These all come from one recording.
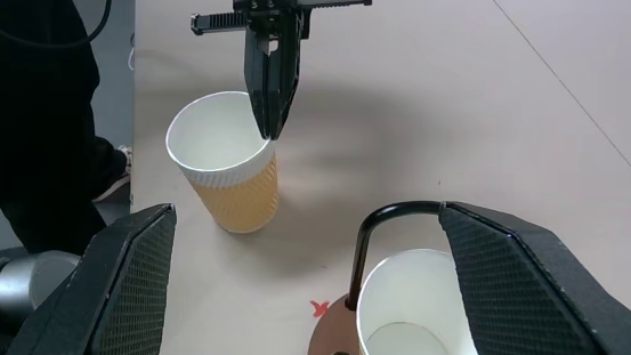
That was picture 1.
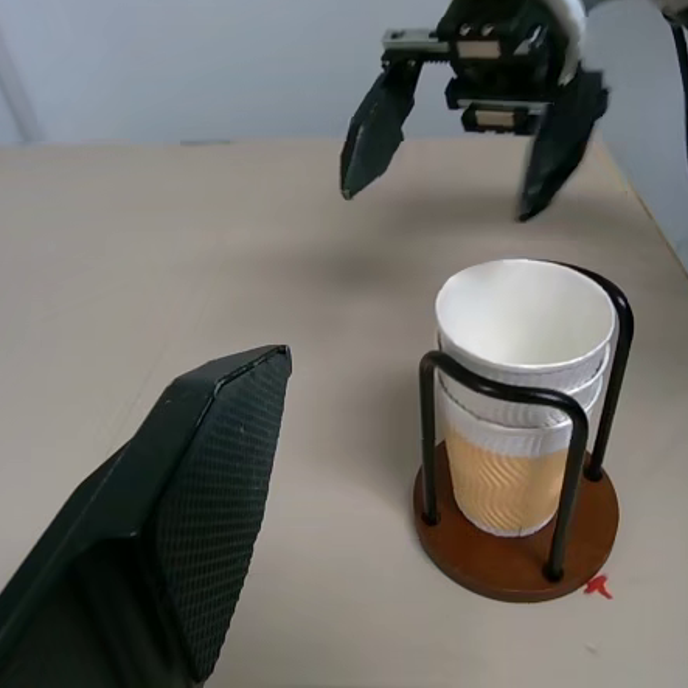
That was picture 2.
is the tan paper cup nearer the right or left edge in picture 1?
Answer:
left
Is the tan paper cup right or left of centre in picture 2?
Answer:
right
